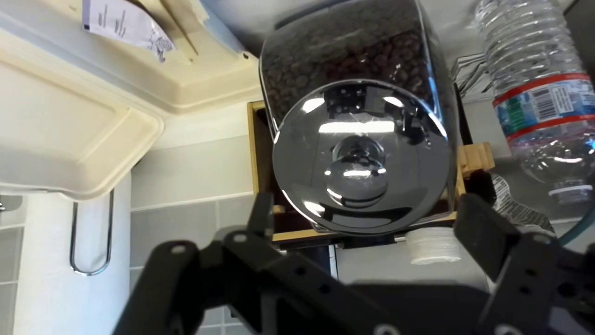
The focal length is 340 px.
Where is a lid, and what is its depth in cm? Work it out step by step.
Pixel: (362, 155)
Edge pixels: (273, 157), (452, 157)
Size in pixels = 452 - 273 = 179 px
Physical size: about 13.1 cm
Depth = focal length * physical size / size in pixels = 340 * 13.1 / 179 = 24.9 cm
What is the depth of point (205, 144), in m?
0.607
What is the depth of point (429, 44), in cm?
24.3
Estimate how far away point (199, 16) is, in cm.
24.3
